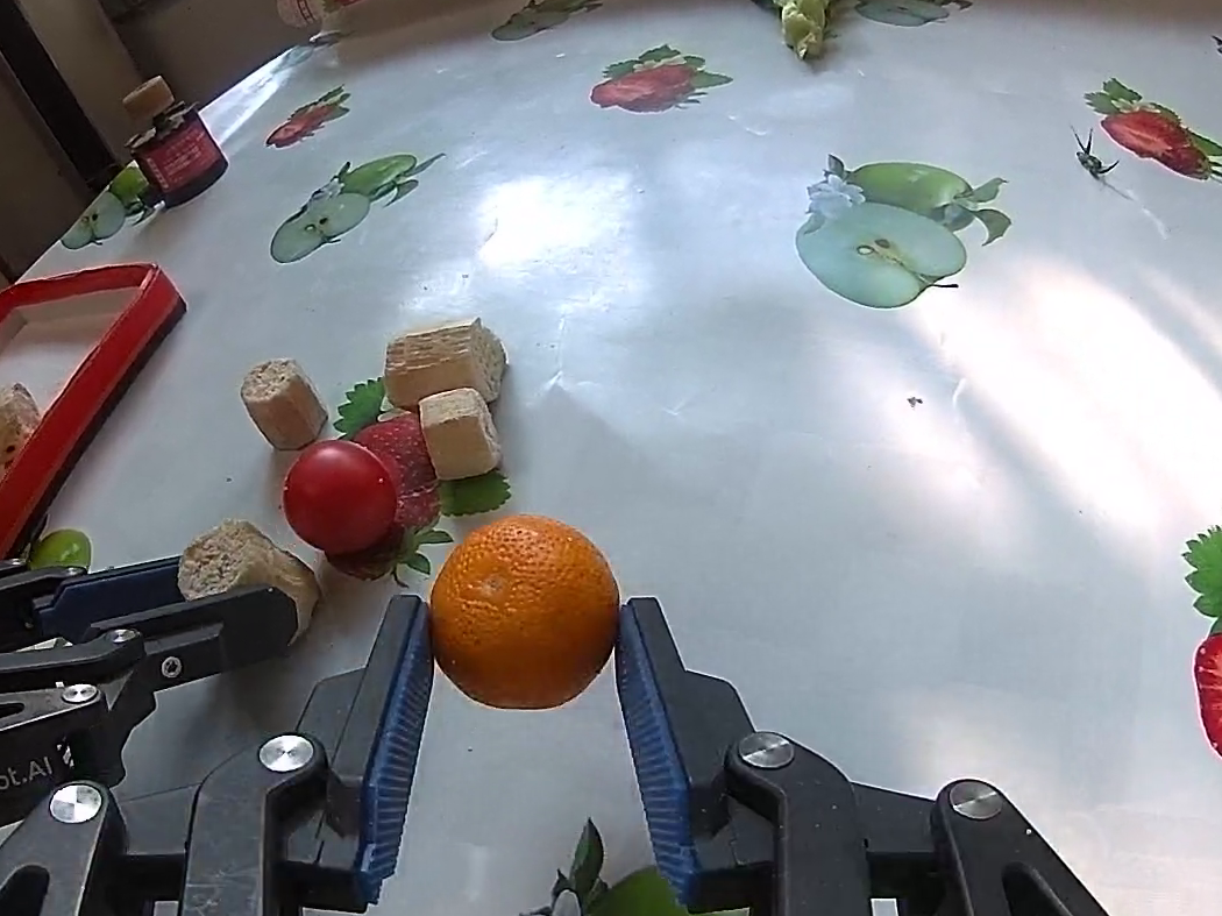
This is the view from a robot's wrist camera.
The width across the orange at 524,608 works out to 32 millimetres.
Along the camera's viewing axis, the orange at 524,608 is 112 millimetres out.
